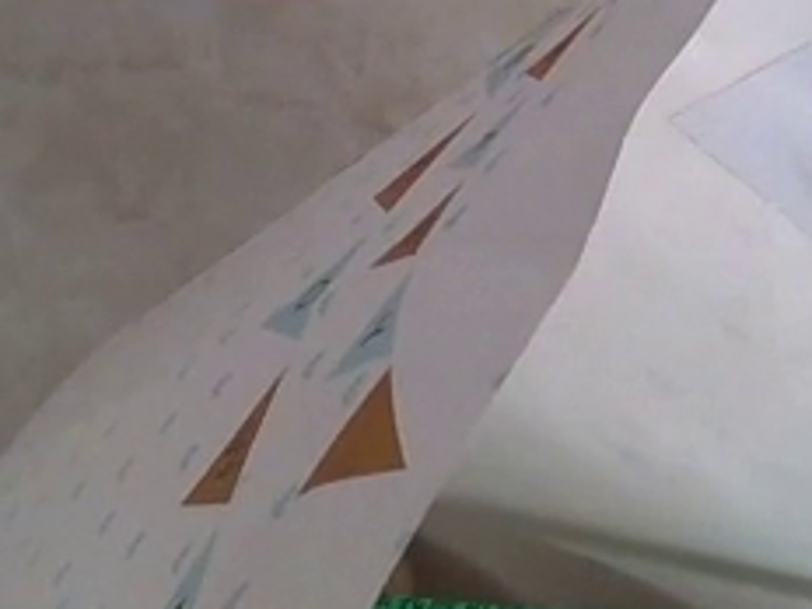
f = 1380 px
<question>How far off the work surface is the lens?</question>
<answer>35.3 cm.</answer>
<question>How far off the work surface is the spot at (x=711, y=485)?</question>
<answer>14.6 cm.</answer>
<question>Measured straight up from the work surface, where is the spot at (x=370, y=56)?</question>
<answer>0.0 cm.</answer>
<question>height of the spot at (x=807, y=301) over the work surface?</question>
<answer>20.5 cm.</answer>
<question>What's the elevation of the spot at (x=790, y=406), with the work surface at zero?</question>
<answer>18.1 cm.</answer>
